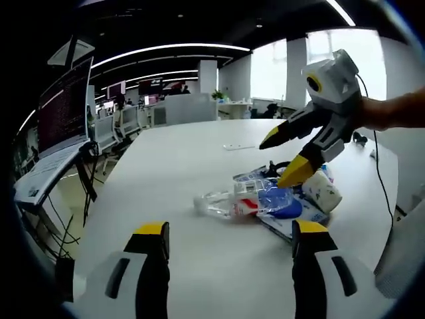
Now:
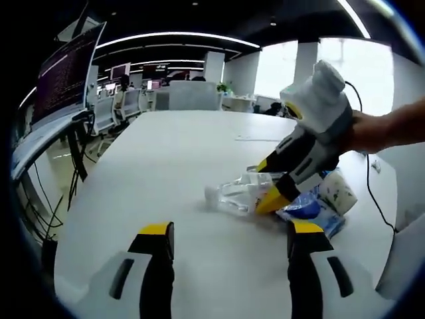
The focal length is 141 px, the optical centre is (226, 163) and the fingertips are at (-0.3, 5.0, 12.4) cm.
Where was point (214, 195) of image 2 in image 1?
[201, 205]
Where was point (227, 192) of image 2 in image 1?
[214, 200]
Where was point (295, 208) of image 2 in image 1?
[276, 210]
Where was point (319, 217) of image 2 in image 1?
[302, 216]
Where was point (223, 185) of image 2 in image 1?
[209, 194]
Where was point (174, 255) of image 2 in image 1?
[170, 255]
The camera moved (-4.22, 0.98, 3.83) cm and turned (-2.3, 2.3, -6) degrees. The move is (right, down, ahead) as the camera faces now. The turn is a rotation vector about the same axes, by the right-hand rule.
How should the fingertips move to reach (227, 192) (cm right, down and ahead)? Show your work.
Match in image 1: (214, 200)
Lens distortion: small
Without the rotation = (214, 200) rotated by (2.3, -2.3, 6) degrees = (205, 192)
Parallax in x = 205 - 227 = -22 px
Pixels from centre = 205 - 226 = -21 px
Depth = (focal length × move right - pixels from centre × move ahead) / parallax = (141 × (-4.22) - (-21) × 3.83) / (-22) = (-595.02 - (-80.43)) / (-22) = -514.59 / (-22) = 23.4 cm
Right of the camera = (x - centre x) × depth / focal length = (227 - 226) × 23.4 / 141 = 0.2 cm
Down from the camera = (y - centre y) × depth / focal length = (192 - 163) × 23.4 / 141 = 4.8 cm
Offset = (right, down, depth) - fingertips = (0.2, 4.8, 23.4) - (-0.3, 5.0, 12.4) = (0.5, -0.2, 11.0) cm
Is that point where the fingertips would close? no
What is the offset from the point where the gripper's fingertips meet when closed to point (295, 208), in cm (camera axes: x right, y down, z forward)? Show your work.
Match in image 1: (276, 210)
Lens distortion: too large to triangulate
Depth ≈ 20.7 cm
Right of the camera ≈ 11.5 cm
Down from the camera ≈ 7.4 cm
Offset = (right, down, depth) - fingertips = (11.5, 7.4, 20.7) - (-0.3, 5.0, 12.4) = (11.8, 2.4, 8.3) cm
Is that point where the fingertips would close? no
